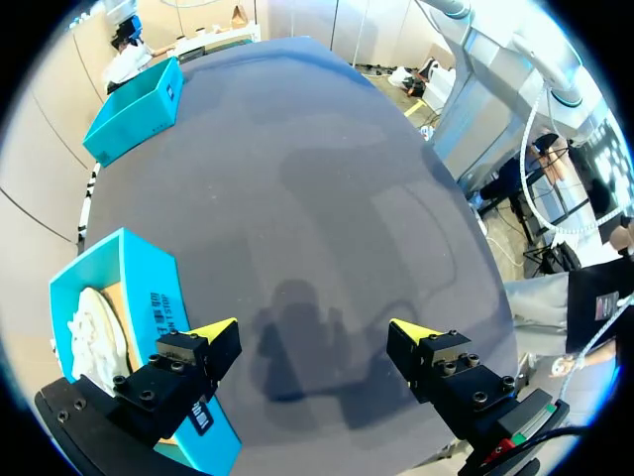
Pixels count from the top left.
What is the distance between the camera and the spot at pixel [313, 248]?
About 345 mm from the camera.
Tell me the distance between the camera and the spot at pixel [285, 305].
Roughly 312 mm.
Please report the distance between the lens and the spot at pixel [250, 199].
It's 366 mm away.
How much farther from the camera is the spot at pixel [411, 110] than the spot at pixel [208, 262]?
It's 1406 mm farther away.
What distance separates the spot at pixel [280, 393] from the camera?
Around 264 mm.
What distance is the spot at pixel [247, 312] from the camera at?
Close to 303 mm.
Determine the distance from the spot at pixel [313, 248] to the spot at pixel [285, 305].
Close to 103 mm.
